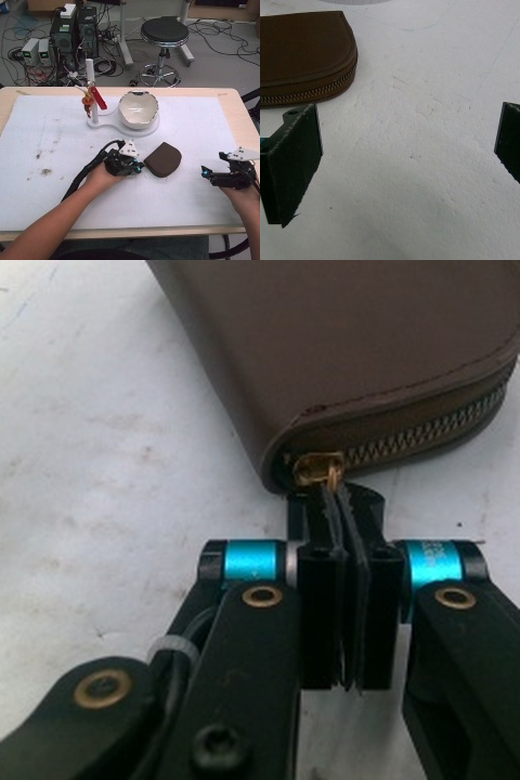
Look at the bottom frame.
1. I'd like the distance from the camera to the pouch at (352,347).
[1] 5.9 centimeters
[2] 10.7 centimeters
2
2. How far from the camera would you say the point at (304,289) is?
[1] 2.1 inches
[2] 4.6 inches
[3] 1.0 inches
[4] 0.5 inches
2
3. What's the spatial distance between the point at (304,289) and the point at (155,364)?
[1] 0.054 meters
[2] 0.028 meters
1
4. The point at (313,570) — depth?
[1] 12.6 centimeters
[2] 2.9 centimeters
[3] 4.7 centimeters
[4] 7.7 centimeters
4
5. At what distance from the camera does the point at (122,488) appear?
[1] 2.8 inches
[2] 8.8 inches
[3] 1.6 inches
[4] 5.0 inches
4
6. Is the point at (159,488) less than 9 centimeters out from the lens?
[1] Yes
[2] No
2
